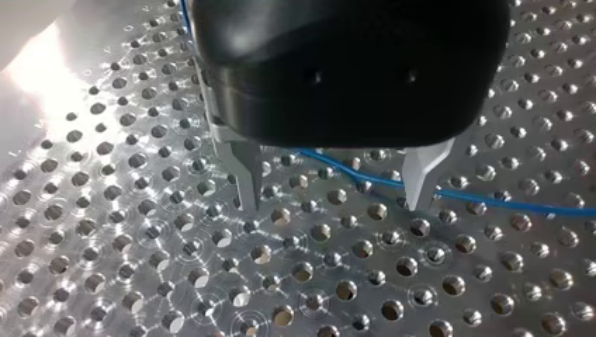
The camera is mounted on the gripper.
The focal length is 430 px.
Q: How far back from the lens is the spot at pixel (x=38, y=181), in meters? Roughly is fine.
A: 0.21 m
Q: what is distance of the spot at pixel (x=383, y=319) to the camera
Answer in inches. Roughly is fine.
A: 7 in
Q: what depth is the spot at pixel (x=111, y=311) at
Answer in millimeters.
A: 181 mm
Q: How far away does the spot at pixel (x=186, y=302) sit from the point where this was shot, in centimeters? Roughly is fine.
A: 18 cm
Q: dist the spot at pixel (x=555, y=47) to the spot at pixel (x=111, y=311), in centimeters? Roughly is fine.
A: 27 cm
